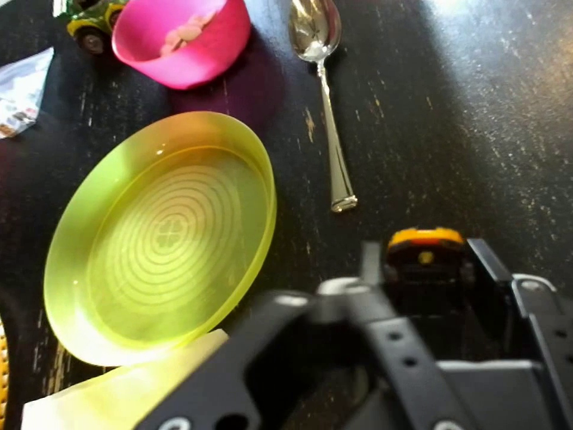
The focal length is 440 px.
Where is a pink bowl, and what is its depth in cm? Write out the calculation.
Position in the image: (215, 54)
Edge pixels: (111, 45), (246, 45)
Size in pixels = 246 - 111 = 135 px
True size: about 11.0 cm
Distance from the camera = focal length * true size / size in pixels = 440 * 11.0 / 135 = 35.9 cm
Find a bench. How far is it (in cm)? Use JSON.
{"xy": [555, 150], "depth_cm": 24.4}
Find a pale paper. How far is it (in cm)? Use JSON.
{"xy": [126, 384], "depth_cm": 26.9}
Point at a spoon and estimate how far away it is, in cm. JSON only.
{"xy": [332, 131], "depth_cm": 30.1}
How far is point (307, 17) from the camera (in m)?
0.33
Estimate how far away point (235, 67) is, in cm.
37.9
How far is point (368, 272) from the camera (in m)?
0.14
